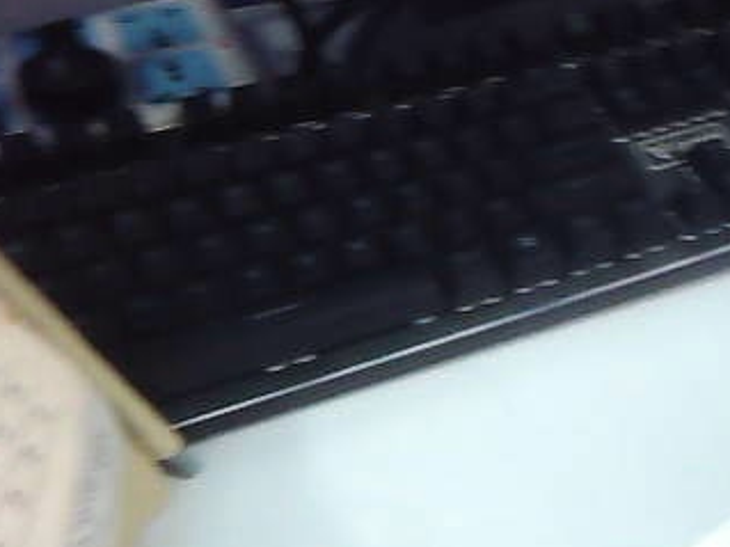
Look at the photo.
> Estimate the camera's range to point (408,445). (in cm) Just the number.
36.7
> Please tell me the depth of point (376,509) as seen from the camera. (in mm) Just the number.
350
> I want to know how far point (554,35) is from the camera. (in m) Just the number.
0.446
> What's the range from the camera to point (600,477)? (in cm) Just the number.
35.4
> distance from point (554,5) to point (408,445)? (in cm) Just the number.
23.0
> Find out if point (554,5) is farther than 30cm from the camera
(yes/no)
yes
